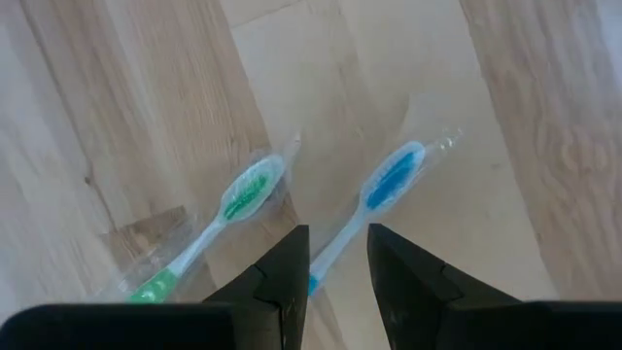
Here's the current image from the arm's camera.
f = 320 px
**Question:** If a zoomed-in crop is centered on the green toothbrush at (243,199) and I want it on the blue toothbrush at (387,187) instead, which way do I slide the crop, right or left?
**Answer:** right

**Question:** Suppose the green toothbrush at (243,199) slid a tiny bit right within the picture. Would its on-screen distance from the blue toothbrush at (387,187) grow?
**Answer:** no

